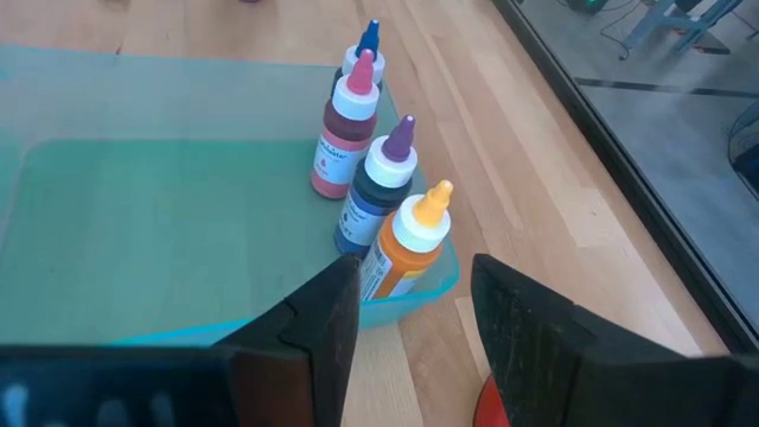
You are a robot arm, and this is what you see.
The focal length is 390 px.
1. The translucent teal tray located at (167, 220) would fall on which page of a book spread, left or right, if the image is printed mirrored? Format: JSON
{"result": "right"}
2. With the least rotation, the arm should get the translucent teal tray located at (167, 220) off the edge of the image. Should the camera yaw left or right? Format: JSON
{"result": "right"}
